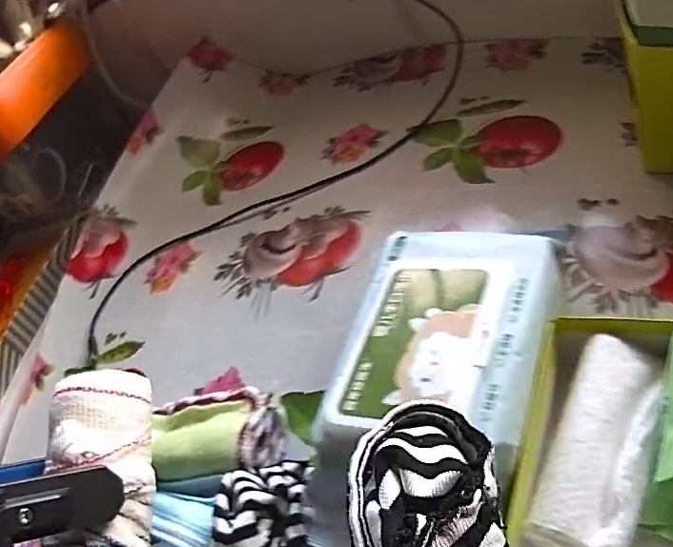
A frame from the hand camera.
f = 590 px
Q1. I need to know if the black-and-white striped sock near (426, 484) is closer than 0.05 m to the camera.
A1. no

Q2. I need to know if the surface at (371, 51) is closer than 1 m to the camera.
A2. yes

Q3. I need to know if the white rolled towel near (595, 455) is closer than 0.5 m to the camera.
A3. yes

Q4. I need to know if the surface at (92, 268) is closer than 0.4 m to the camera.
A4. no

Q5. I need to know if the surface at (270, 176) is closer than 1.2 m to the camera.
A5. yes

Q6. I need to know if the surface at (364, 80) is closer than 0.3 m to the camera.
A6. no

